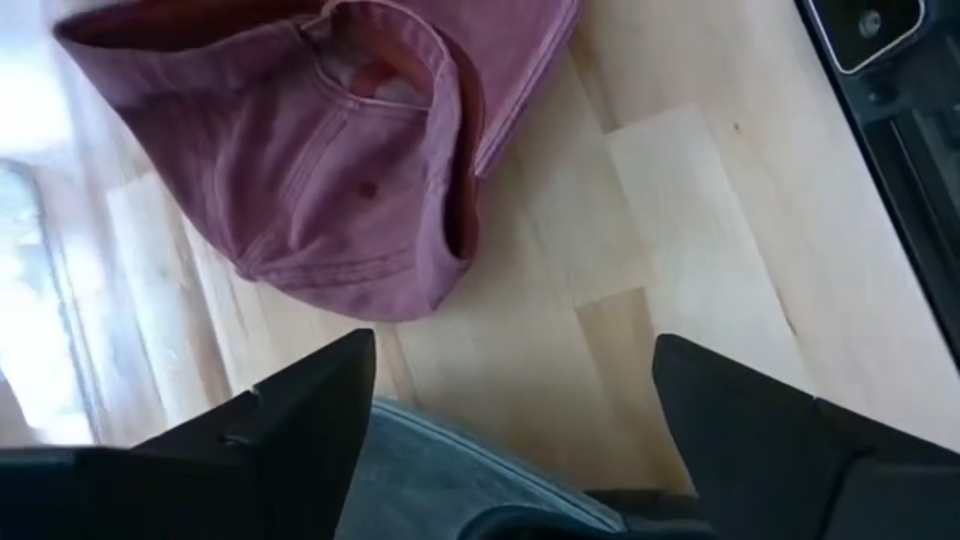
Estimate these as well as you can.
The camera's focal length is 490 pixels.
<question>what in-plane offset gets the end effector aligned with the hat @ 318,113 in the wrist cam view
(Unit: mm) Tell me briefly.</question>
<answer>Jog 96 millimeters left and 49 millimeters up.</answer>
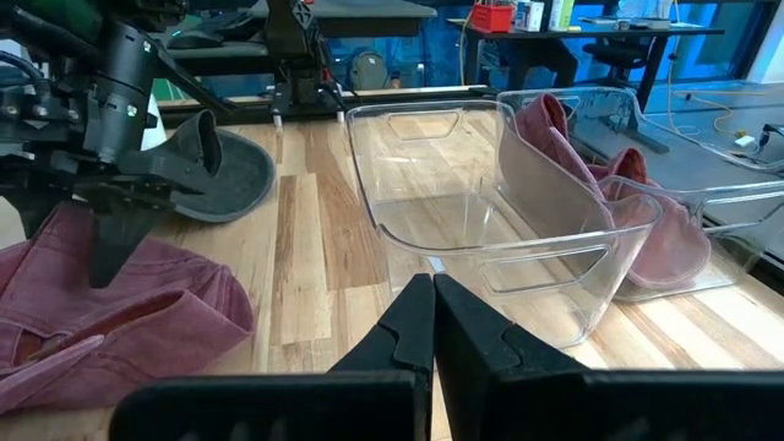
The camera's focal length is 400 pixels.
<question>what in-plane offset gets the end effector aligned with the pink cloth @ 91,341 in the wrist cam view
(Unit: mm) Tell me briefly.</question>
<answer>Jog 181 millimeters left and 83 millimeters down.</answer>
